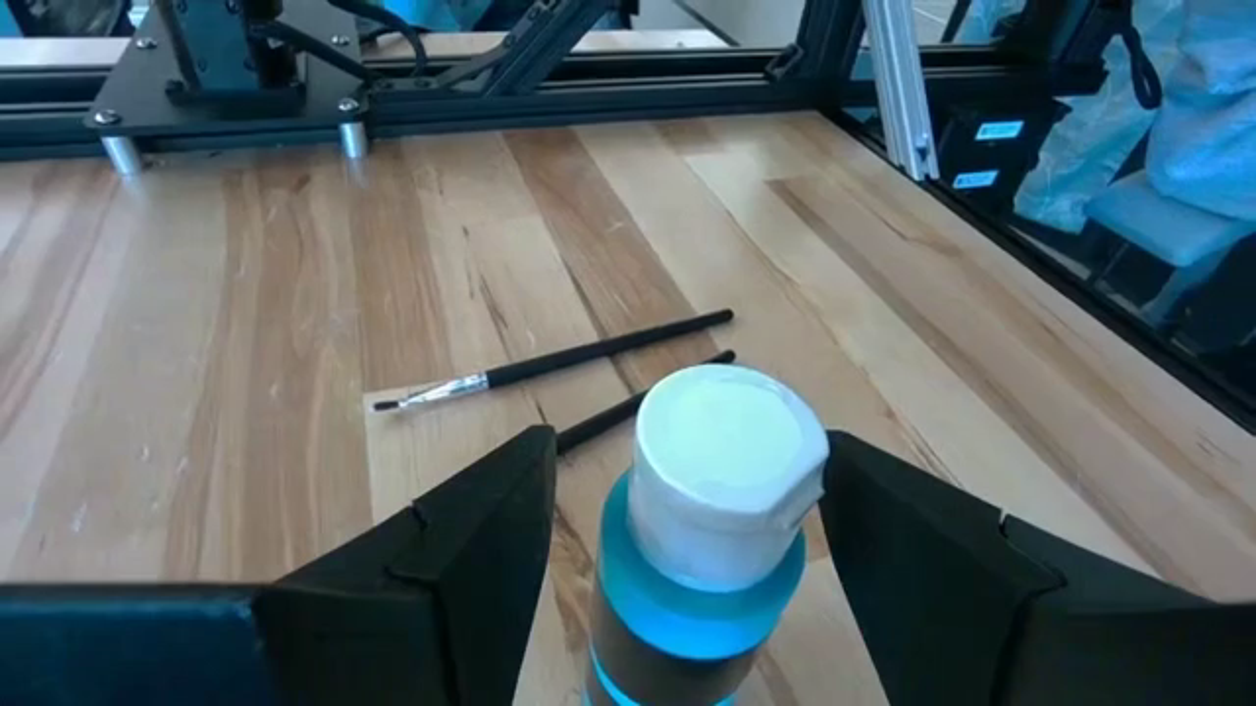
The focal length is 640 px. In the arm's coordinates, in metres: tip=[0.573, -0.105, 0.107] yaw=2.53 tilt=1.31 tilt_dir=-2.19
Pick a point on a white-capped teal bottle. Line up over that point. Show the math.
White-capped teal bottle: at (717, 514)
Where the gripper would land: (690, 468)
Gap right in the image: about 0.000 m
Gap up in the image: about -0.023 m
Image right, in the arm's axes = (cos(yaw), sin(yaw)) = (cos(2.53), sin(2.53)) = (-0.819, 0.574)
Image up, in the arm's axes = (-sin(yaw), cos(yaw)) = (-0.574, -0.819)
Move = gap right * image right + gap up * image up = 0.000 * (-0.819, 0.574) + (-0.023) * (-0.574, -0.819) = (0.013, 0.019) m
Target = tip + move = (0.573, -0.105) + (0.013, 0.019) = (0.586, -0.086) m
Distance to move = sqrt(0.013^2 + 0.019^2) = 0.023 m
Already lined up (within 0.02 m)? 0.023 >= 0.02, so no
